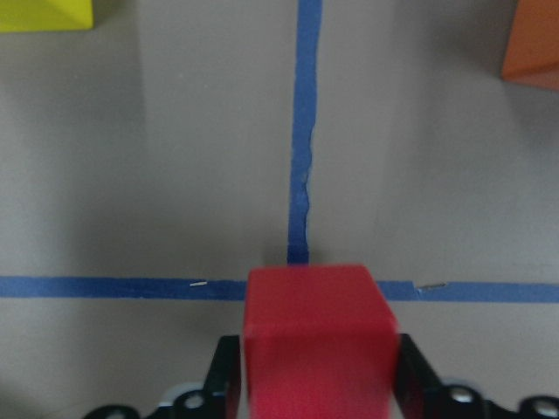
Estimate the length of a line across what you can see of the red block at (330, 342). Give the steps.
Real size ≈ 4.9 cm
Edges: (244, 342), (397, 342)
Apparent size = 397 - 244 = 153 px
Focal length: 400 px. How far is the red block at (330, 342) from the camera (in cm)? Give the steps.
Distance = focal length × real size / apparent size = 400 × 4.9 / 153 = 12.8 cm
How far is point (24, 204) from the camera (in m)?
0.17
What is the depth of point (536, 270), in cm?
19.0
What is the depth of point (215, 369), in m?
0.13
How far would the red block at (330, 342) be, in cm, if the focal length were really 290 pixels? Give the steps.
Distance = focal length × real size / apparent size = 290 × 4.9 / 153 = 9.3 cm
